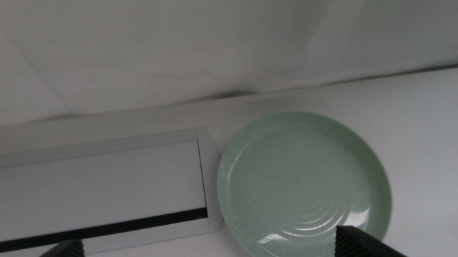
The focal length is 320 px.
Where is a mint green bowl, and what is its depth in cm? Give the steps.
Position in the image: (303, 181)
Endpoints: (217, 184), (388, 184)
Apparent size = 388 - 217 = 171 px
Real size ≈ 18.8 cm
Depth = focal length × real size / apparent size = 320 × 18.8 / 171 = 35.2 cm
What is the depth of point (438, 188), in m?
0.363
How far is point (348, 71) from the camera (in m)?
0.405
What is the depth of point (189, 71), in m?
0.333
